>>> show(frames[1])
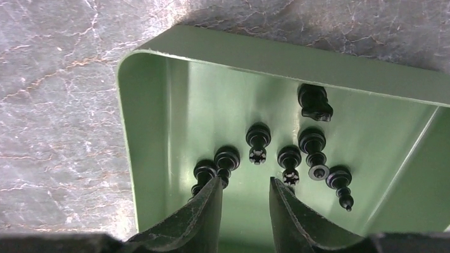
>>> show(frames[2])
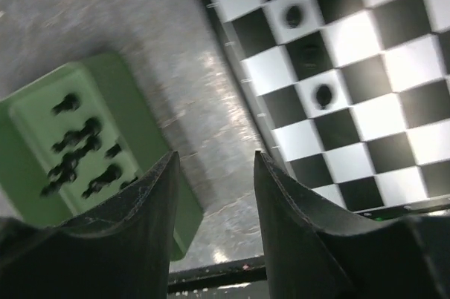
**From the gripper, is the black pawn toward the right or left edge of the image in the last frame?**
left

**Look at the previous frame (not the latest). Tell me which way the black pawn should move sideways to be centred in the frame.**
left

